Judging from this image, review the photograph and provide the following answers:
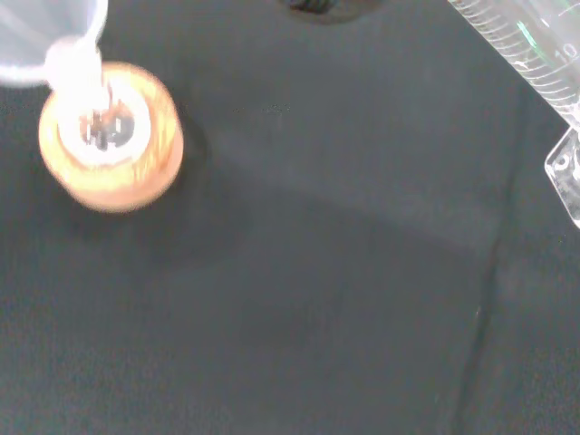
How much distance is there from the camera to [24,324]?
0.320 m

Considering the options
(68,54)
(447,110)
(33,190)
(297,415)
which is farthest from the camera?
(447,110)

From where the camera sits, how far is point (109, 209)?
1.130 feet

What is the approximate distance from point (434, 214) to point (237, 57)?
172mm

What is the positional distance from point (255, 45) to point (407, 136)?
0.124m

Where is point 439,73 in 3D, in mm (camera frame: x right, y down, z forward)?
(104, -102, 391)

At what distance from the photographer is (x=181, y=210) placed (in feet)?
1.140

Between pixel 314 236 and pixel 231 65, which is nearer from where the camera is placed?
pixel 314 236

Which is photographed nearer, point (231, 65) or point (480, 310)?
point (480, 310)

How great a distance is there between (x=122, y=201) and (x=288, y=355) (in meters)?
0.135

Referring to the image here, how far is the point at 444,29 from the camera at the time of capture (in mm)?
404

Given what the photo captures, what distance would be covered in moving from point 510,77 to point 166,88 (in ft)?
0.788

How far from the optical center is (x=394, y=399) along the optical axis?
318 mm

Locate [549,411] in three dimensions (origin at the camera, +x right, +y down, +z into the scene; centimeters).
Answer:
(14.7, 11.1, 32.0)

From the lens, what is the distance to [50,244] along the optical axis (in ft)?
1.104

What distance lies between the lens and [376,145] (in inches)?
14.59

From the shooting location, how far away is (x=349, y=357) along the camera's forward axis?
32.4cm

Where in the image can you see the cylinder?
[533,56]
